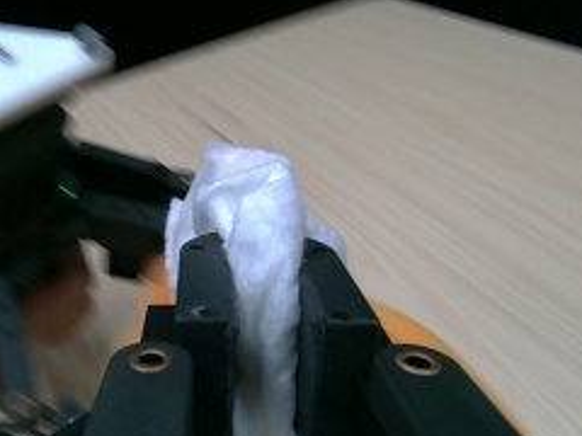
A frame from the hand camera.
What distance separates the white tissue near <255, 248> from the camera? ~9.0 centimetres.
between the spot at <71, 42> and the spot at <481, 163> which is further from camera The spot at <481, 163>.
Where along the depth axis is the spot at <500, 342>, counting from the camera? ~27.8 centimetres.
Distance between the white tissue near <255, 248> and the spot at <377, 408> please ~3.4 centimetres.
